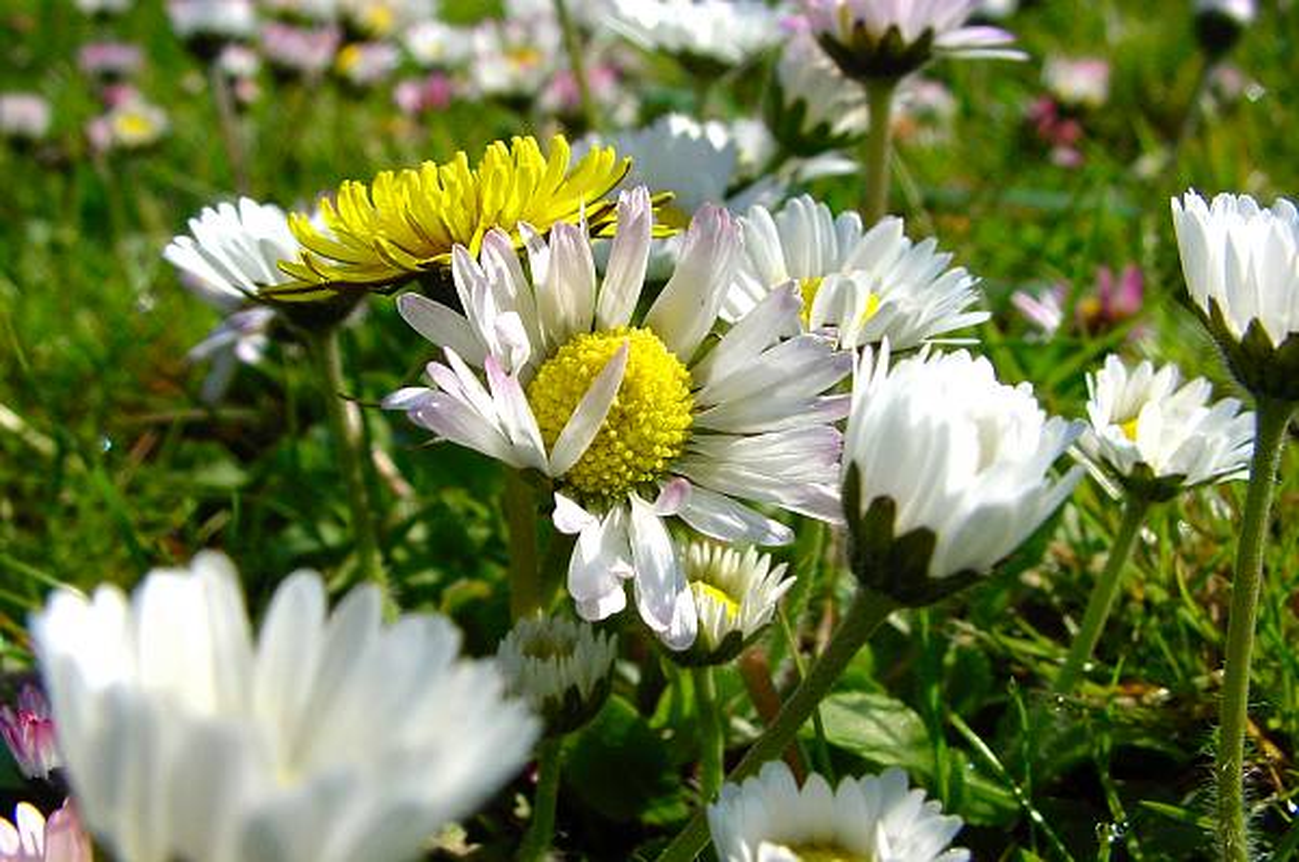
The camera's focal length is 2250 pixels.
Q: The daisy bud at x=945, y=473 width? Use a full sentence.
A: To fit around the daisy bud at x=945, y=473, the fingers should spread 12 millimetres.
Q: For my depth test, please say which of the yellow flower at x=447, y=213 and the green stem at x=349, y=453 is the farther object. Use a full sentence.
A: From the camera's viewpoint, the farther of the yellow flower at x=447, y=213 and the green stem at x=349, y=453 is the green stem.
